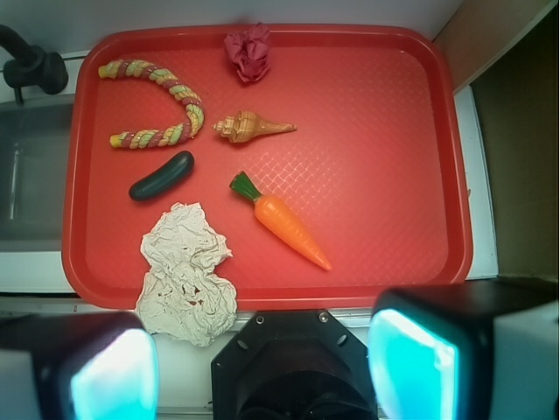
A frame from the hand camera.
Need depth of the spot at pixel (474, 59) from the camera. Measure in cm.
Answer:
26.4
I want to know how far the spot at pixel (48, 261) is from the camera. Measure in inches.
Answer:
11.2
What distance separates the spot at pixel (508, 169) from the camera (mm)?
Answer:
274
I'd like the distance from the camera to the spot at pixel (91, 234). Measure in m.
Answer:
0.282
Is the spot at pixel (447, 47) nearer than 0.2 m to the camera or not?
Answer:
No
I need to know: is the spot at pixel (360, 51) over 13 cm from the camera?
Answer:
Yes
